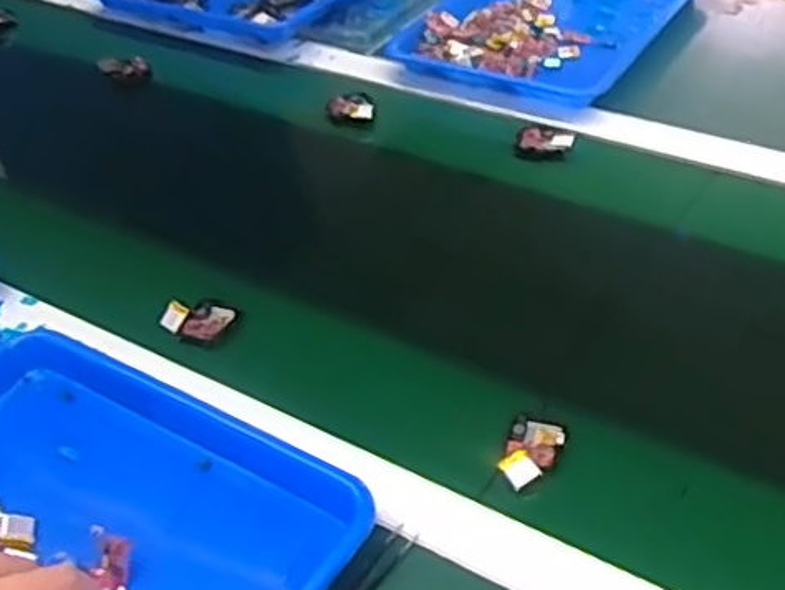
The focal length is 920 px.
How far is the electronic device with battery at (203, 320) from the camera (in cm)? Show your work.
Endpoints: (163, 311), (228, 331)
True size: about 5.4 cm
Size in the image = sqrt((228 - 163)^2 + (331 - 311)^2) = 68 px
Depth = focal length * true size / size in the image = 920 * 5.4 / 68 = 73.1 cm
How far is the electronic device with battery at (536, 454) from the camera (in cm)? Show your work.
Endpoints: (542, 420), (515, 492)
True size: about 5.0 cm
Size in the image = sqrt((542 - 515)^2 + (492 - 420)^2) = 77 px
Depth = focal length * true size / size in the image = 920 * 5.0 / 77 = 59.7 cm
